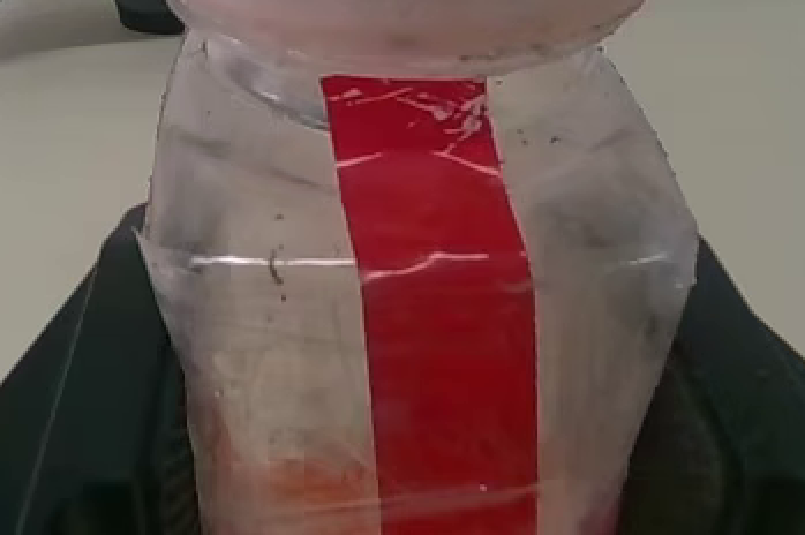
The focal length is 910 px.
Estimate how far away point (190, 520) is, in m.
0.069
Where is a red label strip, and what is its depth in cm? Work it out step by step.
Position in the image: (434, 231)
Opposite edges: (372, 384), (535, 366)
Apparent span = sqrt((535 - 372)^2 + (384 - 366)^2) = 164 px
True span ≈ 1.1 cm
Depth = focal length * true span / apparent span = 910 * 1.1 / 164 = 6.1 cm
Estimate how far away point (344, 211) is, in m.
0.061
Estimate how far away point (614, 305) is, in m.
0.060
